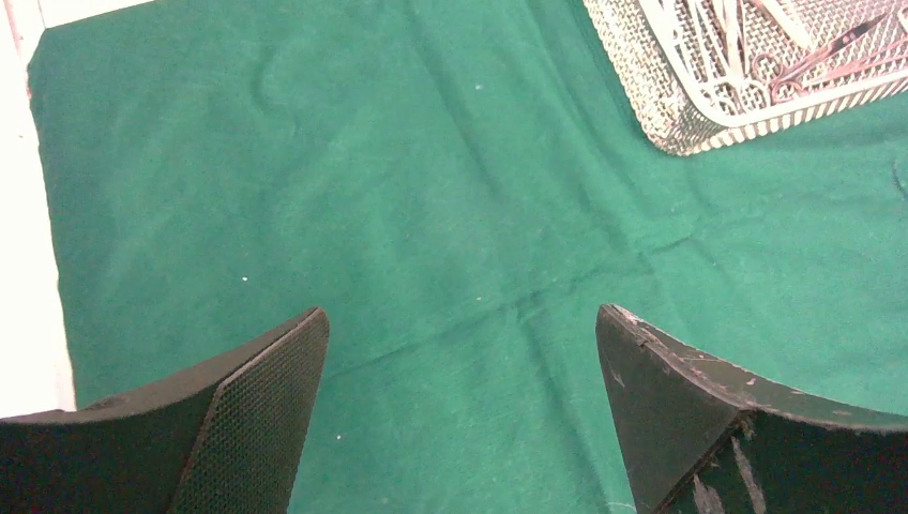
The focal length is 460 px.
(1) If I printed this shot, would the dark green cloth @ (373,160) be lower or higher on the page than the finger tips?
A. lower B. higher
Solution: B
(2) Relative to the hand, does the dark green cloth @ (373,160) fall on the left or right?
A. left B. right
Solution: A
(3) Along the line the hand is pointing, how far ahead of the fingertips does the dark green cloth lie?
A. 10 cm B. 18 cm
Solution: B
